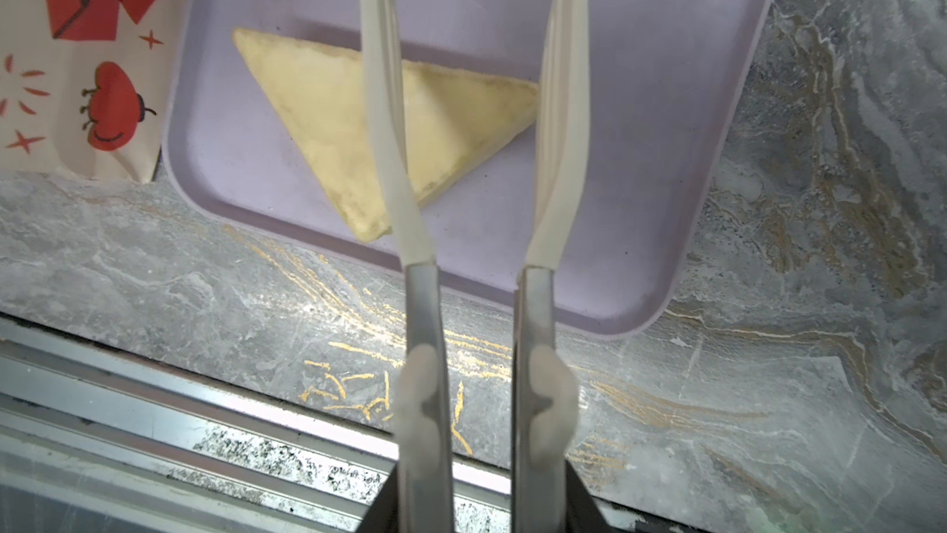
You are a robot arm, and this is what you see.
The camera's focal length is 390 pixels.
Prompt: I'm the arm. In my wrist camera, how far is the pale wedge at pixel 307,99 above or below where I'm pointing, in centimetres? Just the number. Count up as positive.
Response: 7.1

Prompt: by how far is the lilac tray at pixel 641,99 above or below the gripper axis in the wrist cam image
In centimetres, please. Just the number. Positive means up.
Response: 6.6

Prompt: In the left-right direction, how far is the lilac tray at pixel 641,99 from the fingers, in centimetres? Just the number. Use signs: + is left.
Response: -7.5

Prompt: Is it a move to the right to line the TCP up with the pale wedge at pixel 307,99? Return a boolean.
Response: False

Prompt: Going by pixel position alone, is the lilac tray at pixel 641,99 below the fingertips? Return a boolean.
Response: False

